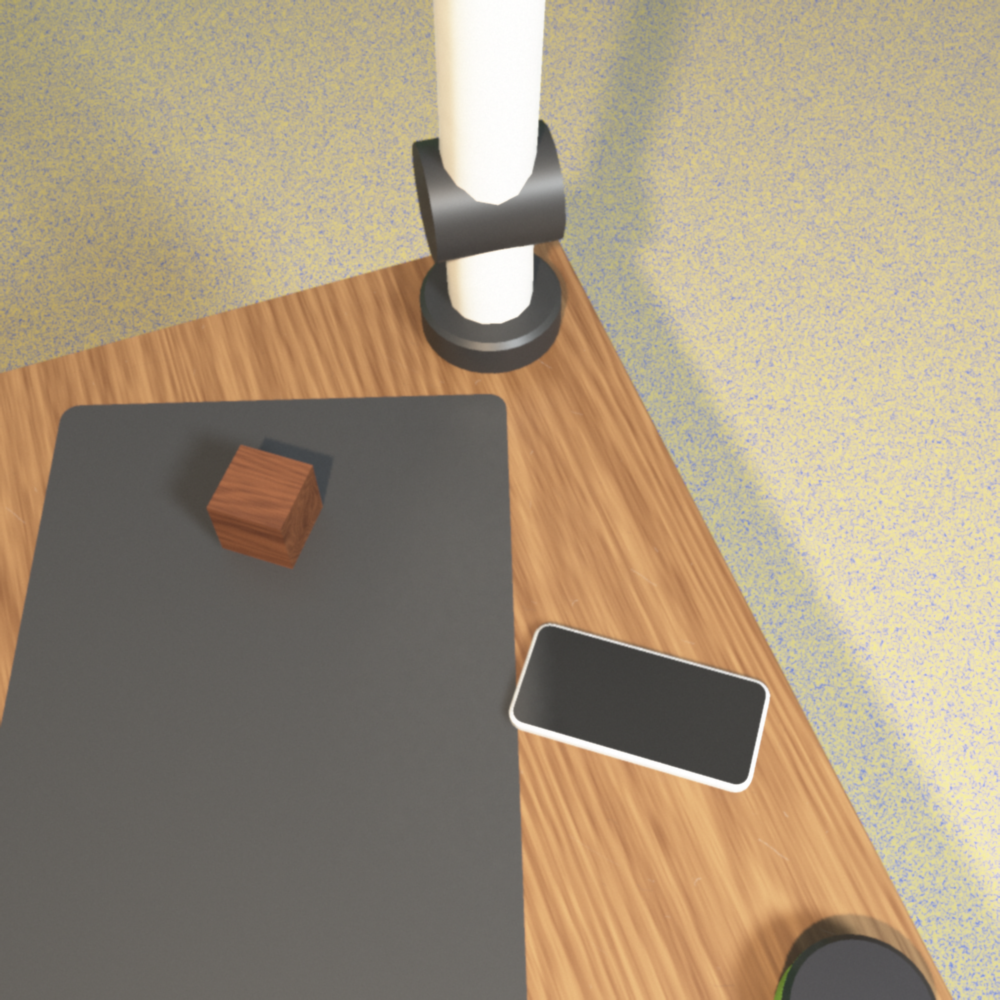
The block at column 265, row 506 to the phone at column 641, row 707, how far? Round it. Spell it out. twenty-seven centimetres
I want to know how far point column 698, row 163 is from point column 497, row 240. Round it. Spell it out. one hundred forty-eight centimetres
Point column 282, row 718 to point column 373, row 932, how far? Round it. Spell it out. fifteen centimetres
Please tell me the depth of the phone at column 641, row 707 as seen from the camera. Round it. Spell it out. eighty centimetres
So how far away from us is the block at column 265, row 506 in this picture? Round it. Spell it out. eighty-three centimetres
